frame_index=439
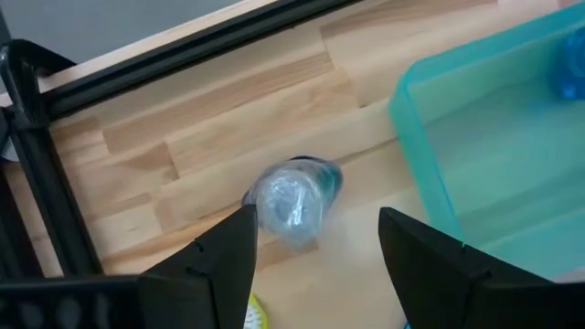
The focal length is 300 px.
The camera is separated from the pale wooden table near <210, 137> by 285 millimeters.
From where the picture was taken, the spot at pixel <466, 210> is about 284 millimeters away.
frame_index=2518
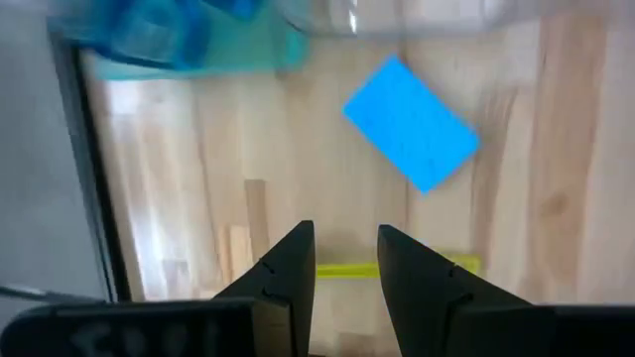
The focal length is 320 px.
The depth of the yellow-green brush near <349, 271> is 313 millimeters.
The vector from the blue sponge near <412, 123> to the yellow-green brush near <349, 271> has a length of 151 millimeters.
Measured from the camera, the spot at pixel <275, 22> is 297 millimeters away.
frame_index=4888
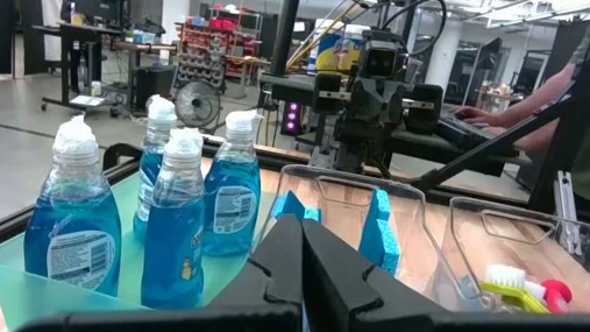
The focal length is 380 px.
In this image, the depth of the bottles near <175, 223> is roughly 303 millimeters.
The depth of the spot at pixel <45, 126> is 2492 millimeters.
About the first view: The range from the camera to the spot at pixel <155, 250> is 284 millimeters.
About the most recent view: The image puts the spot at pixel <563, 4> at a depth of 3702 millimeters.
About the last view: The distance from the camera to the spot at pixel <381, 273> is 72 millimeters.
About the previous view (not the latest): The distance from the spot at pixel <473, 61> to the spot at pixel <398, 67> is 61 millimeters.
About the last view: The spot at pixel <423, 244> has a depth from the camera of 426 millimeters.
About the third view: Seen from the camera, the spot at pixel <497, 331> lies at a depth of 37 millimeters.
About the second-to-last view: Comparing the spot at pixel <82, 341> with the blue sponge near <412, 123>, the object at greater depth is the blue sponge near <412, 123>.
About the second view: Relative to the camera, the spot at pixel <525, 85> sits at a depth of 255 millimeters.
